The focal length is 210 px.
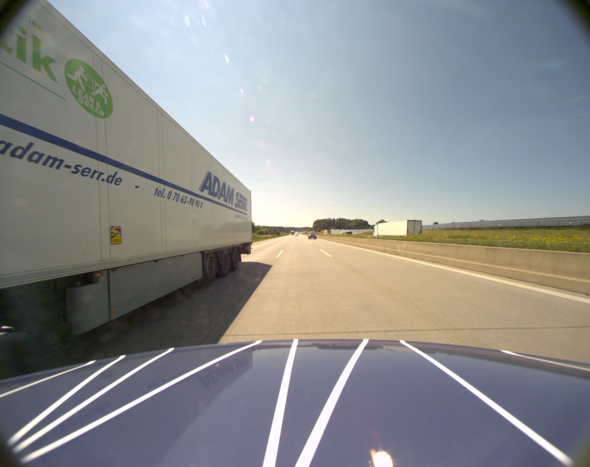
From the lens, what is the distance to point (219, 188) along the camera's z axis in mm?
6954

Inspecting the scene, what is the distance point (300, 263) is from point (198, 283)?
21.0 feet

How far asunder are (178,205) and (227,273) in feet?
12.8

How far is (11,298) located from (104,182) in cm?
157

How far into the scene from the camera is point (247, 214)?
10.9 metres

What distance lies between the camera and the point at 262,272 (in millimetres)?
8908

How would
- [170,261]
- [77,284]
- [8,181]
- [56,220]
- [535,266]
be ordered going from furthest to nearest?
[535,266] → [170,261] → [77,284] → [56,220] → [8,181]

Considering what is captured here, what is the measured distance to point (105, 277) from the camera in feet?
9.09

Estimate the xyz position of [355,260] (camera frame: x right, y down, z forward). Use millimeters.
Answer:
(3426, 1429, 11960)

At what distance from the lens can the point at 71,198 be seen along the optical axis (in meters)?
2.35

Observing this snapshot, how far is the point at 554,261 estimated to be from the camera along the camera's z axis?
205 inches

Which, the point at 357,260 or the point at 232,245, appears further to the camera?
the point at 357,260

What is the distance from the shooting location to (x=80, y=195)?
2.47 meters

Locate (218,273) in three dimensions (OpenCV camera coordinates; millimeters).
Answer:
(-2654, 1270, 7106)

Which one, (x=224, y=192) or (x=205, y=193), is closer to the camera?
(x=205, y=193)

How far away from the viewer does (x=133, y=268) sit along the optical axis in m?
3.27

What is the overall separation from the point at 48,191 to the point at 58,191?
8cm

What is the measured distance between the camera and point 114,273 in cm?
290

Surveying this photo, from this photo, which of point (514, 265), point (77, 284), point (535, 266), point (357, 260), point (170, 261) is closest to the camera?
point (77, 284)

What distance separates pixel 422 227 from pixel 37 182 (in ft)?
134

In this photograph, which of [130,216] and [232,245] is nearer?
[130,216]

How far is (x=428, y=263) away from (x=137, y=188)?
447 inches

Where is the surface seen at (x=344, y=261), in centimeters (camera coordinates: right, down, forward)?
(274, 143, 1174)
